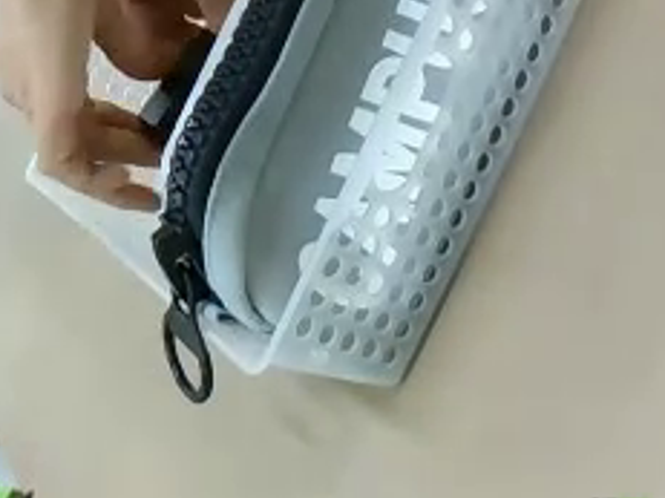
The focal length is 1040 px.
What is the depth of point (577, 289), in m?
0.355
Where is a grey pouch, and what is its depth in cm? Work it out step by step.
Pixel: (266, 125)
Edge pixels: (199, 86), (337, 151)
Span in pixels = √((337 − 199)² + (151 − 86)²) = 153 px
Real span ≈ 5.9 cm
Distance from the camera = focal length × real span ÷ span in pixels = 1040 × 5.9 ÷ 153 = 40.1 cm
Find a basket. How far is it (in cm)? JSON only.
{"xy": [459, 73], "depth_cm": 37.5}
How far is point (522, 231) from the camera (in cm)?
38.5
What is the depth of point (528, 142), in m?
0.399
